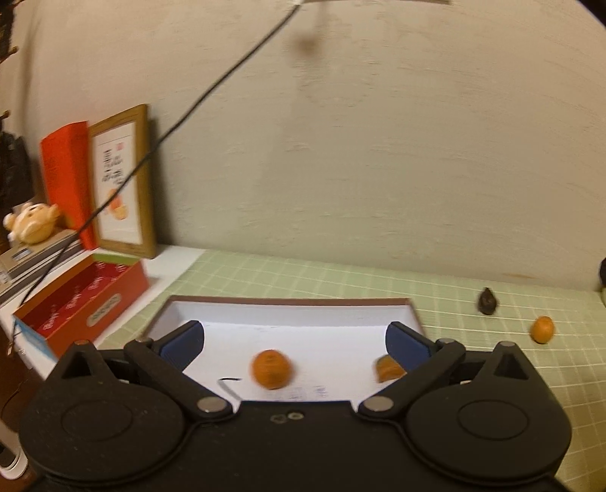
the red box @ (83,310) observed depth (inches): 13
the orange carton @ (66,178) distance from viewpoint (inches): 23
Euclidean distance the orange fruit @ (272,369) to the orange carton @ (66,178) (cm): 77
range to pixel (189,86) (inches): 18
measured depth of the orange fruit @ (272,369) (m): 0.27
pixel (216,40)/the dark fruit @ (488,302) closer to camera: dark fruit @ (488,302)
